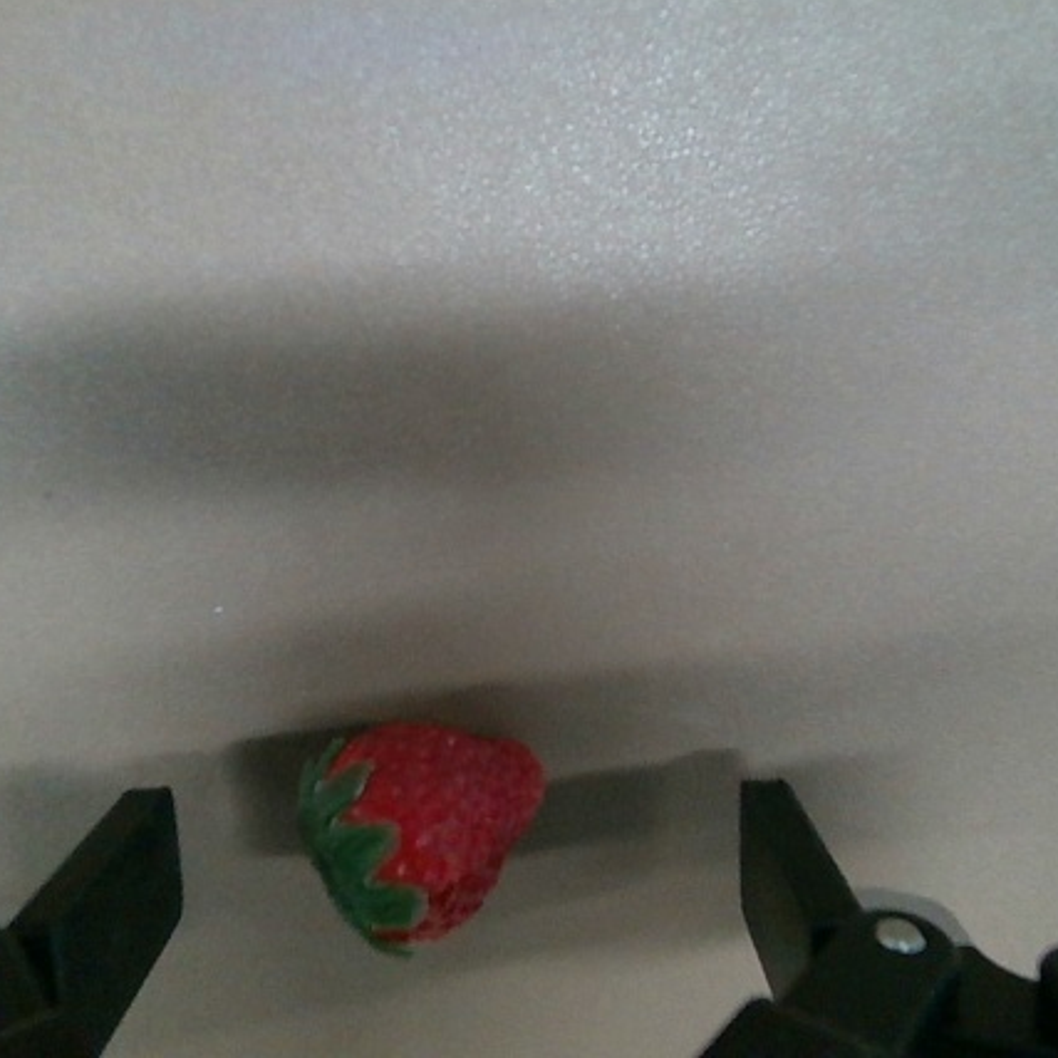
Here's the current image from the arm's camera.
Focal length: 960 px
Question: Is the width of the strawberry above 20 mm? Write 1 for yes and 0 for no.
Answer: 1

